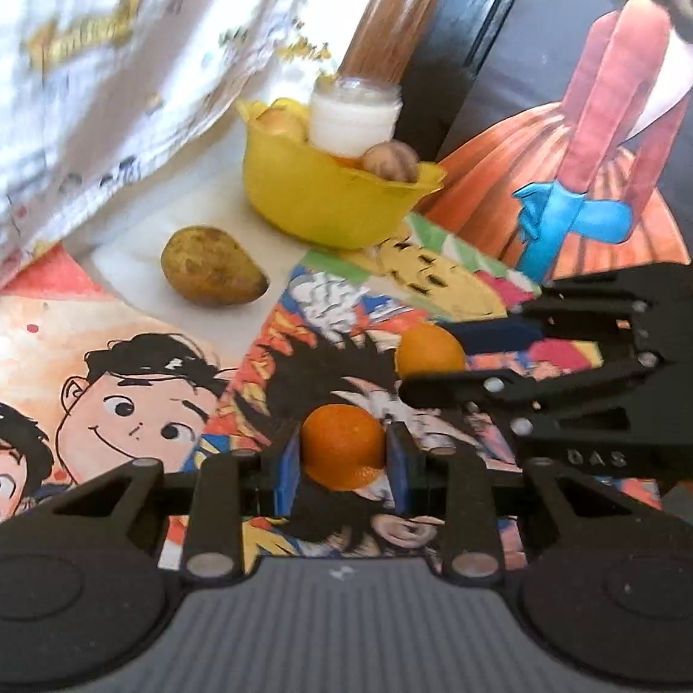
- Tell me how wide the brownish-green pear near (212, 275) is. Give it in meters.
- My estimate is 0.065 meters.
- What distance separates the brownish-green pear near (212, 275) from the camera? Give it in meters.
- Depth: 0.269 meters.
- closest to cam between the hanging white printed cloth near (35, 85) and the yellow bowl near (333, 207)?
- The hanging white printed cloth is closest.
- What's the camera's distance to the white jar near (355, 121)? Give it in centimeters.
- Approximately 36.0 centimeters.
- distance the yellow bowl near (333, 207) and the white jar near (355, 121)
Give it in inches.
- Around 3.1 inches.
